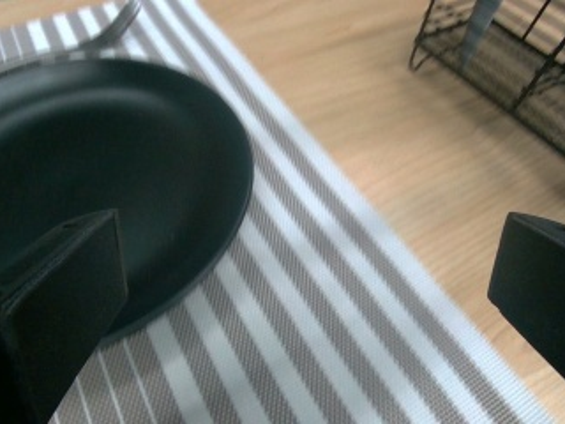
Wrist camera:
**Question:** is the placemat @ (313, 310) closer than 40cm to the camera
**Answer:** Yes.

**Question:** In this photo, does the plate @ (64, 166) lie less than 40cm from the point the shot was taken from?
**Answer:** Yes.

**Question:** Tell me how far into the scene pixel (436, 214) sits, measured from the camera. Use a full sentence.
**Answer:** Measured from the camera, pixel (436, 214) is 24.5cm away.

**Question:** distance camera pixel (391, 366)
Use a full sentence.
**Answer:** In camera coordinates, pixel (391, 366) has a depth of 19.3cm.

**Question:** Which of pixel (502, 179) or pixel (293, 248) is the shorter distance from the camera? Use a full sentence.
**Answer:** Depth-wise, of pixel (502, 179) and pixel (293, 248), the nearer is pixel (293, 248).

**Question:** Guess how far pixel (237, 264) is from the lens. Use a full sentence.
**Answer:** The camera sees pixel (237, 264) at a depth of 21.9cm.

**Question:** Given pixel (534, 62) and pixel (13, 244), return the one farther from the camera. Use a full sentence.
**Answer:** Seen from the camera, of pixel (534, 62) and pixel (13, 244) the further one is pixel (534, 62).

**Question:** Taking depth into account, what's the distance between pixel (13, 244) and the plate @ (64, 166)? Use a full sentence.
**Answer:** In the real scene, pixel (13, 244) and the plate @ (64, 166) are separated by 5.8cm, point to point.

